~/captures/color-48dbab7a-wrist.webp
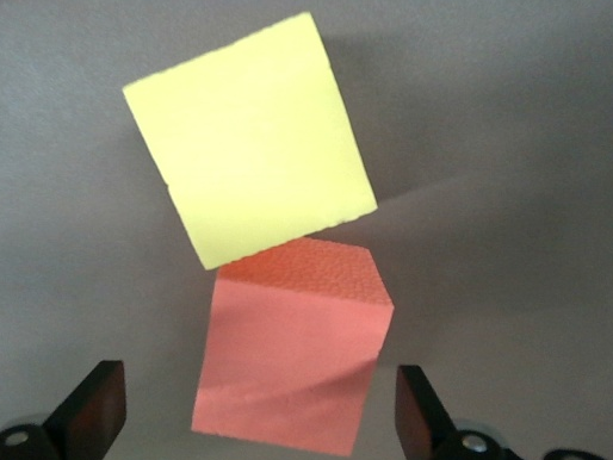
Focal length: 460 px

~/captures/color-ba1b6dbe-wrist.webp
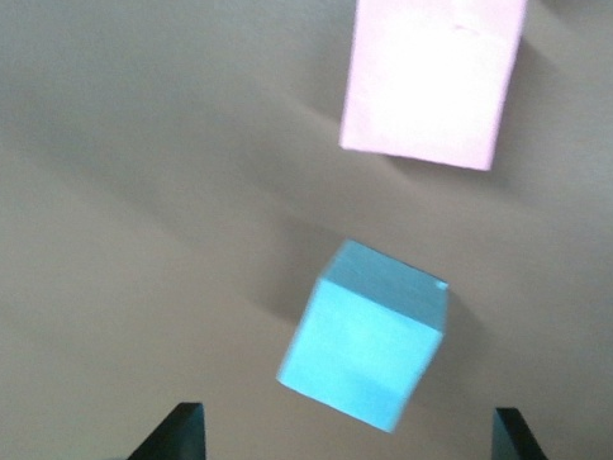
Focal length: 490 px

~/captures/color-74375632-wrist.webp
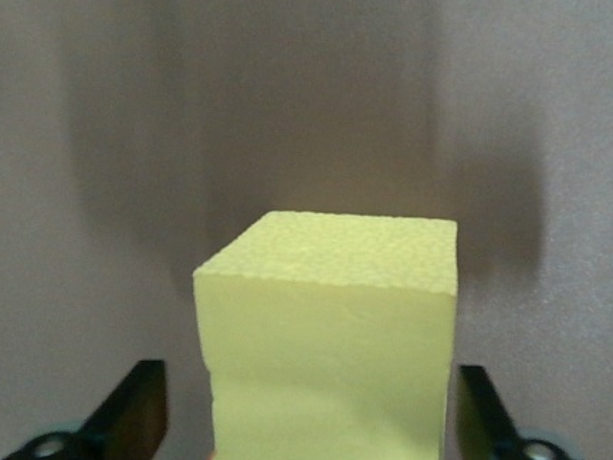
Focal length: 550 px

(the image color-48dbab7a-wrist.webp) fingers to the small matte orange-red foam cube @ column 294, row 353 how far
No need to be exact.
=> 0.02 meters
